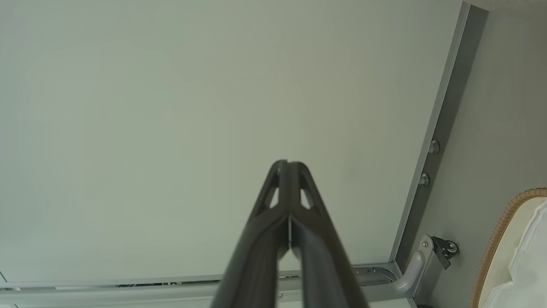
Comparing pixel 81,292 and pixel 95,176, the smaller distance from the camera belongs to pixel 95,176.
Comparing pixel 133,130 and pixel 192,299, the smaller distance from the camera belongs to pixel 133,130.
Comparing pixel 112,282 and pixel 281,25, the smaller distance from the camera belongs to pixel 281,25.
The segment joining pixel 281,25 and pixel 95,176 has a length of 548 millimetres.
